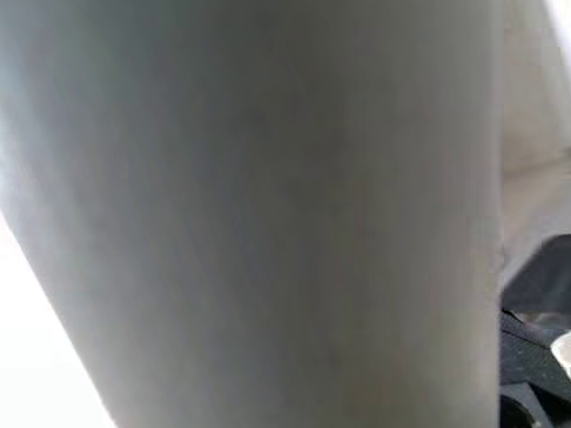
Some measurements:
The image puts the leg at column 256, row 213 at a depth of 1.8 in.
Along the camera's viewing axis, pixel column 388, row 242 is 1.9 in out.
Seen from the camera, pixel column 423, row 13 lies at a depth of 1.7 in.
From where the picture was taken, pixel column 273, row 360 is about 2.0 in away.
The estimated depth of pixel column 240, row 315 from the camera is 1.9 in.
Measured point to point, pixel column 132, row 321 and the leg at column 256, row 213 are 0.8 in apart.
